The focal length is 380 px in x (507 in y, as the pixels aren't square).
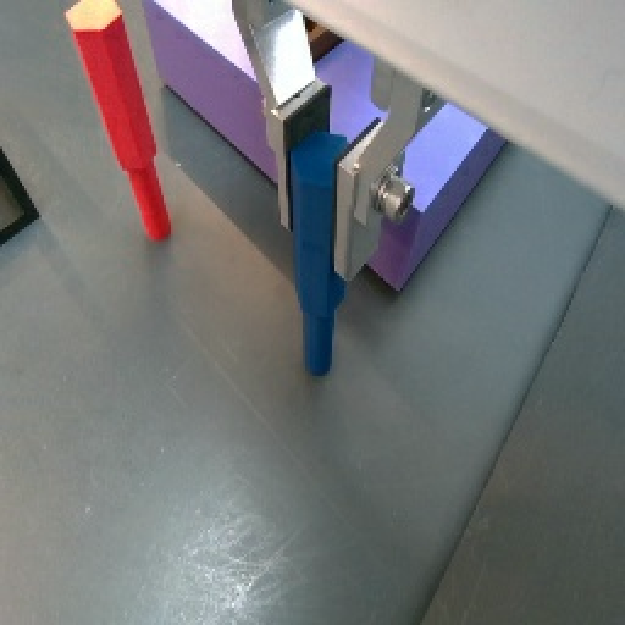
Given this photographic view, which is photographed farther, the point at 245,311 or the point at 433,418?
the point at 245,311

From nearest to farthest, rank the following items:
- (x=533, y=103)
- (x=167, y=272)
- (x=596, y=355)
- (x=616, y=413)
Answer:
(x=533, y=103)
(x=616, y=413)
(x=596, y=355)
(x=167, y=272)

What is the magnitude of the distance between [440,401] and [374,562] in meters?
0.071

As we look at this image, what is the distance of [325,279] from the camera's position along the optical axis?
0.152 metres

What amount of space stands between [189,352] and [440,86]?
0.167 m

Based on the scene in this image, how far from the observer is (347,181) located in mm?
117

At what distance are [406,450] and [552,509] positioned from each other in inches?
2.45

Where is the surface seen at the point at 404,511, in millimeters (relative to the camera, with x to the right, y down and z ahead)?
(46, 70, 176)

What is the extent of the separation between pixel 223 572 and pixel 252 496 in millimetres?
26

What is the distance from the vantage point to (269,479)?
7.08 inches

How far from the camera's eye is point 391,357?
210 millimetres

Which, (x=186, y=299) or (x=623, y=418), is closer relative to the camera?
(x=623, y=418)

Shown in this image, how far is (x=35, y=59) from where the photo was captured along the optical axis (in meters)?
0.310

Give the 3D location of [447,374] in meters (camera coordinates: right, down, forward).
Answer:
(0.077, 0.026, 0.206)

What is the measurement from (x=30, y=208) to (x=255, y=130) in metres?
0.144

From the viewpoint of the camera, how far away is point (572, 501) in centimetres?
14.6

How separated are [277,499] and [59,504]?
9.9 cm

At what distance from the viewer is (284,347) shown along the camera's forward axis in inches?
8.23

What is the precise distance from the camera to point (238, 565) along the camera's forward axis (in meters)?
0.164

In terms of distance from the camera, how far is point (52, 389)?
7.62 inches

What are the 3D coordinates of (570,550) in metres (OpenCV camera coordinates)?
(0.095, 0.065, 0.136)

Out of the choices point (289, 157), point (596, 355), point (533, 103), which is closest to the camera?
point (533, 103)

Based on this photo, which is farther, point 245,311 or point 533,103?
point 245,311
